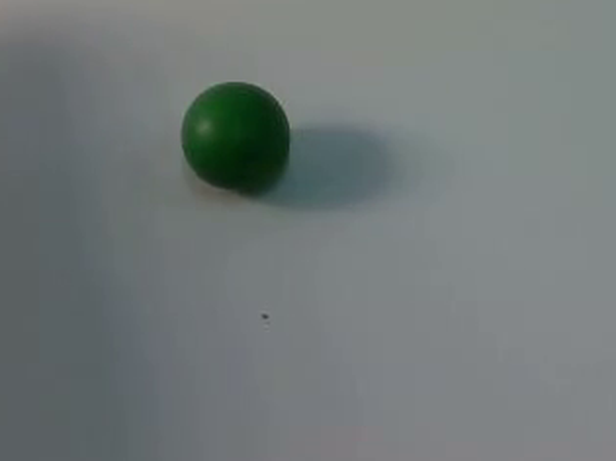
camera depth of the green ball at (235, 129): 45.3 cm
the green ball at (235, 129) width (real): 4.0 cm
